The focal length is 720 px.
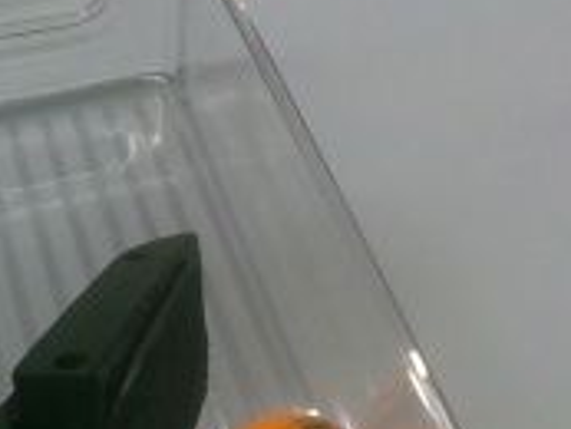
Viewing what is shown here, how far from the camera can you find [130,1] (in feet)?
0.908

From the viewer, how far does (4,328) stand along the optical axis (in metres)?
0.206

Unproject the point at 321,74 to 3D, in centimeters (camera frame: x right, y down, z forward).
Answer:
(1.4, -5.2, 27.0)

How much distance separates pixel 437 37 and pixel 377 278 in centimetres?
11.5

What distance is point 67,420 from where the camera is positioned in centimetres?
6.9

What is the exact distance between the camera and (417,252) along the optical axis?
0.234 metres

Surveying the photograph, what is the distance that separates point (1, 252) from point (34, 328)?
0.089 feet

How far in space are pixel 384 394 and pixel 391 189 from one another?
0.073 m

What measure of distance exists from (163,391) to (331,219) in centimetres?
15.8

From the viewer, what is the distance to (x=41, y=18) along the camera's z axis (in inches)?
10.44

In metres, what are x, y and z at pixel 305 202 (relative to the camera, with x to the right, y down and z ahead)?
(0.007, -0.004, 0.240)

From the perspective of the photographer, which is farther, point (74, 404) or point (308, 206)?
point (308, 206)

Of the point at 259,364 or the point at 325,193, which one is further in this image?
the point at 325,193

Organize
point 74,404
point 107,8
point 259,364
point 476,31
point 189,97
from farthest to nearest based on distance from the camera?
point 476,31 → point 189,97 → point 107,8 → point 259,364 → point 74,404

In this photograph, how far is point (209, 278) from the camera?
221 millimetres

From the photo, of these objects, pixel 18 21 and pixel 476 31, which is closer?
pixel 18 21

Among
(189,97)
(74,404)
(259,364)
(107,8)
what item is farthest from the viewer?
(189,97)

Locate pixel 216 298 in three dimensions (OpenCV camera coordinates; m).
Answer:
(-0.020, 0.025, 0.218)

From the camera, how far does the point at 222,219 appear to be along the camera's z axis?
23.2cm

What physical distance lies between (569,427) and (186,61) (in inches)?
7.07

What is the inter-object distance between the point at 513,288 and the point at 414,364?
4.6 centimetres

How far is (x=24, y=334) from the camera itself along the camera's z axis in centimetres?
20.6

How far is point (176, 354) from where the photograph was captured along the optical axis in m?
0.087
